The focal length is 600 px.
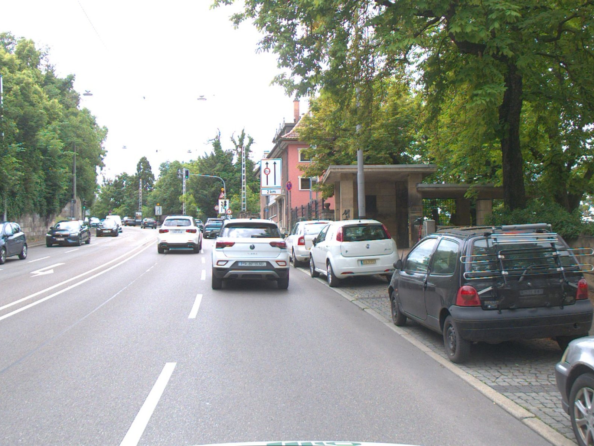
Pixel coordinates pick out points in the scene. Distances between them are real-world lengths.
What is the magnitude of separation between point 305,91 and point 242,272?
3.99 metres

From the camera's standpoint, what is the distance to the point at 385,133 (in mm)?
27770

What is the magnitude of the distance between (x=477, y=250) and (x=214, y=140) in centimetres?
7159

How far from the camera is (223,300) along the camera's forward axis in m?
11.8

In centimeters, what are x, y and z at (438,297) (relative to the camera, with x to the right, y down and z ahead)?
(171, 86, 727)

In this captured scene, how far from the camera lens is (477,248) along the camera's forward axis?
269 inches

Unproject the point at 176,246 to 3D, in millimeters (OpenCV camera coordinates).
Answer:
(-5251, 959, 26019)

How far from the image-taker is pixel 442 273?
7.43 meters

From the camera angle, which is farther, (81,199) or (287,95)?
(81,199)

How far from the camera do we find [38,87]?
5271 cm

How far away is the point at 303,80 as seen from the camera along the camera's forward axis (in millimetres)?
13024

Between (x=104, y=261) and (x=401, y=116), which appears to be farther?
(x=401, y=116)

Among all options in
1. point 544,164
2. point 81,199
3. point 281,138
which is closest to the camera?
point 544,164

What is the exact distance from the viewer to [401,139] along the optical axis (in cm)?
2772

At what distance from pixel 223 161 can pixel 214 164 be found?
4.01ft

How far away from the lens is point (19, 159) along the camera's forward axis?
112 ft

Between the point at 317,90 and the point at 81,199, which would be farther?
the point at 81,199

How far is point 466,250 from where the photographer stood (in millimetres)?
6850

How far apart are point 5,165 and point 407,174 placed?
67.1ft

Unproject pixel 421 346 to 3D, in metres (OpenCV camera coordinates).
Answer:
(1.59, 1.51, 7.75)

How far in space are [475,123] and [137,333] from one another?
11.3 meters

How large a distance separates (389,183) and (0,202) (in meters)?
20.4

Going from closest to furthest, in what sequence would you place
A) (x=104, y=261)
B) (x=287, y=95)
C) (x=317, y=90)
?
1. (x=287, y=95)
2. (x=317, y=90)
3. (x=104, y=261)
